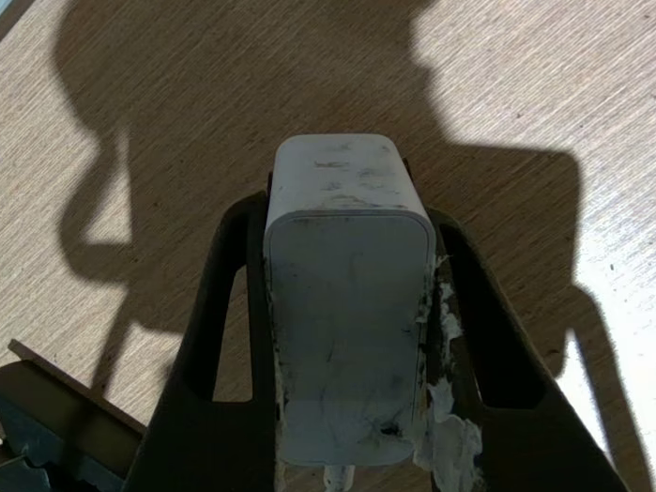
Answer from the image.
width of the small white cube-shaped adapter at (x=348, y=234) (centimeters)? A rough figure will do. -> 3
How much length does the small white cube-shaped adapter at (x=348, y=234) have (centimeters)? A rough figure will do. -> 7
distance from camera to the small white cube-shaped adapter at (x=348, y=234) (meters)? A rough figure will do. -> 0.10
